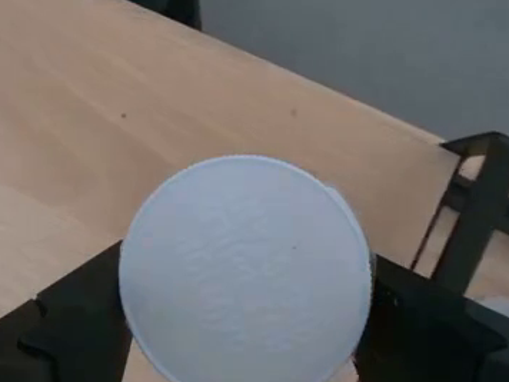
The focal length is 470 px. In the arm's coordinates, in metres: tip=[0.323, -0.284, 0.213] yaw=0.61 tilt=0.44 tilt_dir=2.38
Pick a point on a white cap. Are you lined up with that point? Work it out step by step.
White cap: pixel (245, 262)
Spot straight below the gripper: (240, 257)
Offset right in the picture ~ 0.001 m
Offset up in the picture ~ 0.001 m
Picture right, in the arm's axes = (cos(yaw), sin(yaw)) = (cos(0.61), sin(0.61)) = (0.820, 0.573)
Picture up, in the arm's axes = (-sin(yaw), cos(yaw)) = (-0.573, 0.820)
Move = offset right * picture right + offset up * picture up = 0.001 * (0.820, 0.573) + 0.001 * (-0.573, 0.820) = (0.000, 0.001) m
Goal = tip + move = (0.323, -0.284) + (0.000, 0.001) = (0.323, -0.283) m
Length of the move = sqrt(0.000**2 + 0.001**2) = 0.001 m
Lined up (within 0.02 m)? 0.001 < 0.02, so yes
